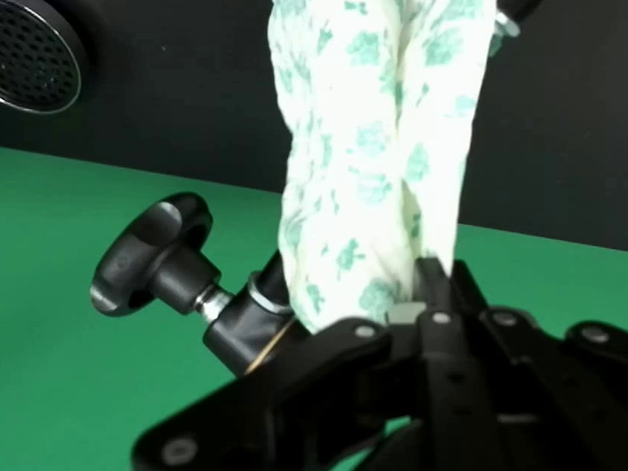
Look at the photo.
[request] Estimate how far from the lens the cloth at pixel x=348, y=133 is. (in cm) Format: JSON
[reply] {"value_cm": 16.4}
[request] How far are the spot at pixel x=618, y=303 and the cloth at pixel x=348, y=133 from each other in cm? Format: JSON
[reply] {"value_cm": 51.6}
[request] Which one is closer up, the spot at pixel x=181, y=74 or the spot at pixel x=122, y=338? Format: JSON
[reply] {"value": "spot at pixel x=181, y=74"}
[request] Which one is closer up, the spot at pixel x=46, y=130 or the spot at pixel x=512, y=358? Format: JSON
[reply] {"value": "spot at pixel x=512, y=358"}
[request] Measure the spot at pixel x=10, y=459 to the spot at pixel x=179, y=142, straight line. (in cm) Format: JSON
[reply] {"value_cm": 30.0}
